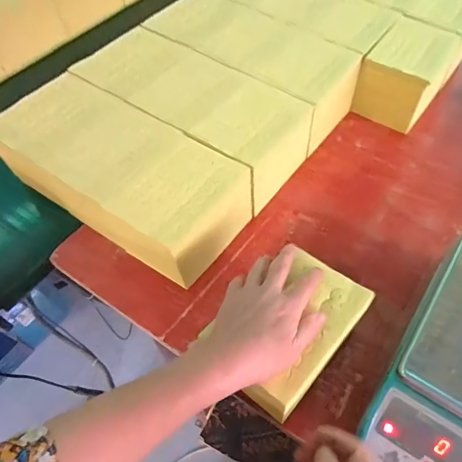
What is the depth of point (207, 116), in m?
0.589
